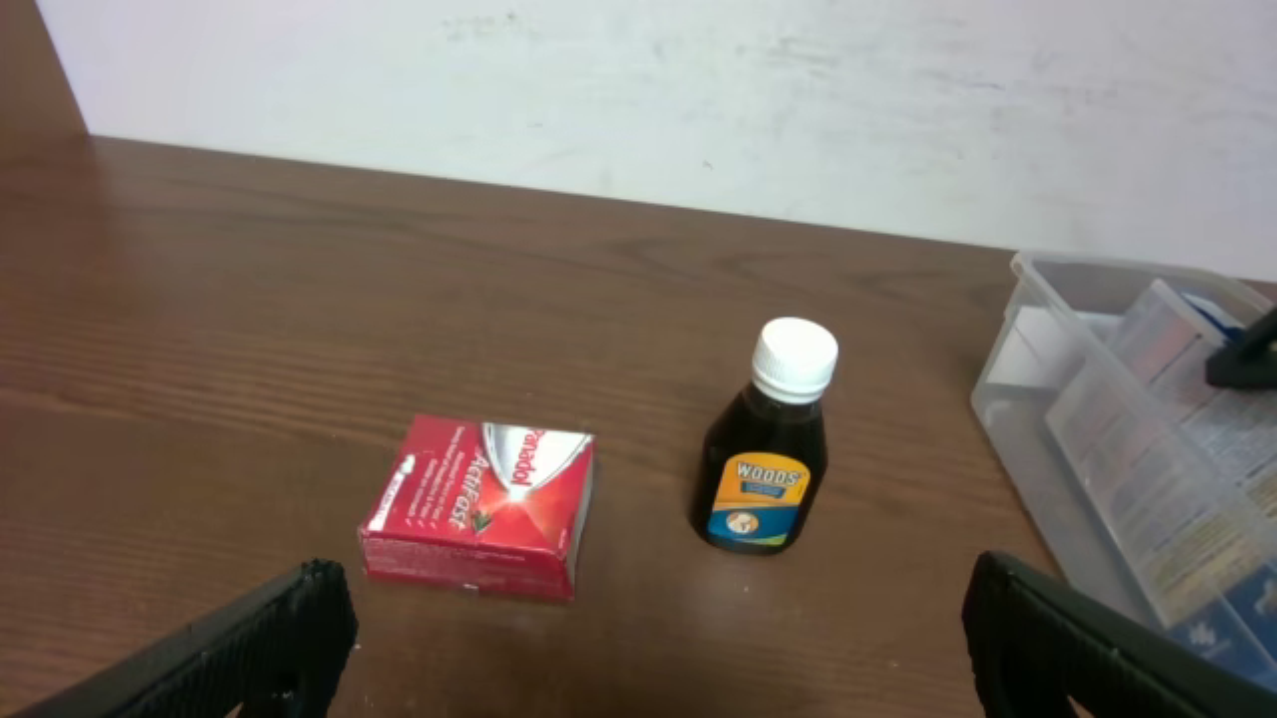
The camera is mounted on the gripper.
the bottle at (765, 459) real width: 5 cm
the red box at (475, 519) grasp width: 8 cm
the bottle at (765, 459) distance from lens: 26 cm
